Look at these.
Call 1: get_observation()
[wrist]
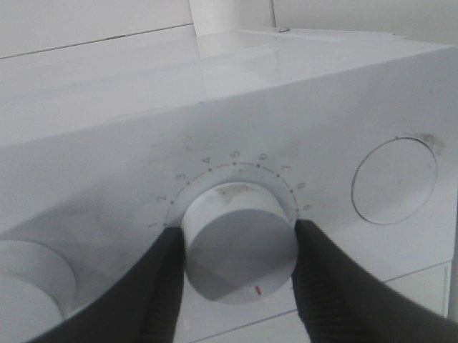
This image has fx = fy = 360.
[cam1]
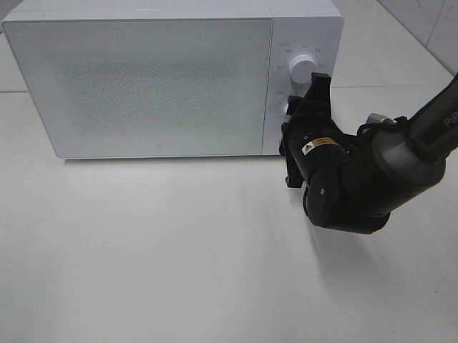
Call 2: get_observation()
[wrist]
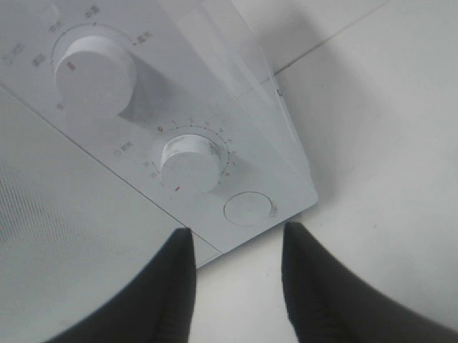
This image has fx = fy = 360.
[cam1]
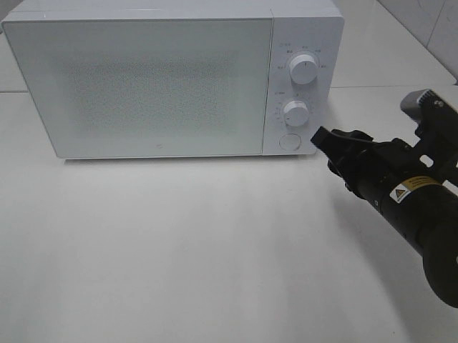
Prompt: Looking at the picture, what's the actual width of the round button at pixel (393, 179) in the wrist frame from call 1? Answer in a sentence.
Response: I'd estimate 1.4 inches.

